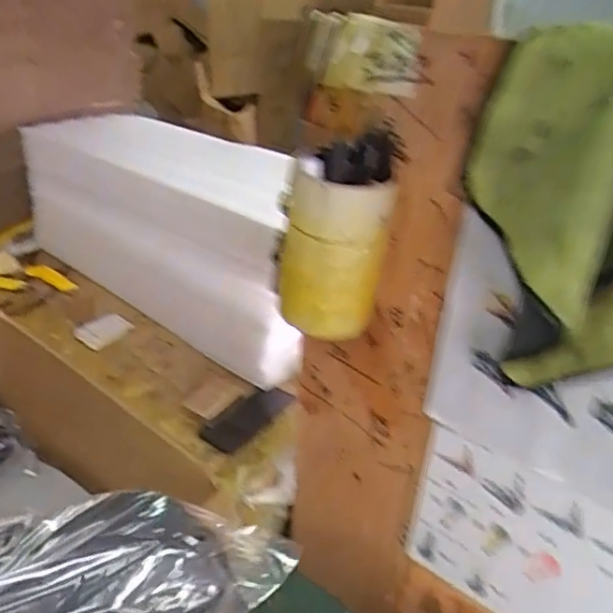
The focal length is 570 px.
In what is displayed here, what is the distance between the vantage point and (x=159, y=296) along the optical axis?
119.4 centimetres

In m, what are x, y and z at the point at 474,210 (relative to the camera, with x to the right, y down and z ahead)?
(0.128, -0.073, 0.433)

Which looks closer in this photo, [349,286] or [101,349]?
[349,286]

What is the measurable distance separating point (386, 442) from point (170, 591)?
0.299 meters

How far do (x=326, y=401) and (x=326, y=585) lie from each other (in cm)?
30.3

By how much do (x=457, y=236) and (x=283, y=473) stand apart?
47.7 centimetres

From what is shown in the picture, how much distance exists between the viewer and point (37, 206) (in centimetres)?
133.9

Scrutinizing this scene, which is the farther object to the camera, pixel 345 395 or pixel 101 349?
pixel 101 349

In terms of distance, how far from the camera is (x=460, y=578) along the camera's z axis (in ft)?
1.966

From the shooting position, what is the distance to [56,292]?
123.1 cm

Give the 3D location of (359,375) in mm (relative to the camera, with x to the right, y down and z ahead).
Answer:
(53, 70, 576)

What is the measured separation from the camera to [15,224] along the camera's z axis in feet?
4.407

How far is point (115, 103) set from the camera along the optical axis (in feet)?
4.570

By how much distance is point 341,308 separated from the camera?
46.9 cm

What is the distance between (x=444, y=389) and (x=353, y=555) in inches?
11.89

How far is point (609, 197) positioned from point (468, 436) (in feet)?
0.832

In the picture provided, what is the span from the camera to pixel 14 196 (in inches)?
52.15

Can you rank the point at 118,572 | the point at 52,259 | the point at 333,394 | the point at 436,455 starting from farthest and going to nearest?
the point at 52,259 → the point at 333,394 → the point at 436,455 → the point at 118,572

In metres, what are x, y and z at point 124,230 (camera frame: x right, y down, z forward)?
(-0.362, -0.152, 1.134)

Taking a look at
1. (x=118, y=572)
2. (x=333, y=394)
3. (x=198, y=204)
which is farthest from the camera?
(x=198, y=204)

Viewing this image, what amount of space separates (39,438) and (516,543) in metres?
0.758

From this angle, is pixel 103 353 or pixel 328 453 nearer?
pixel 328 453

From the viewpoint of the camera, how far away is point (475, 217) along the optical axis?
434mm
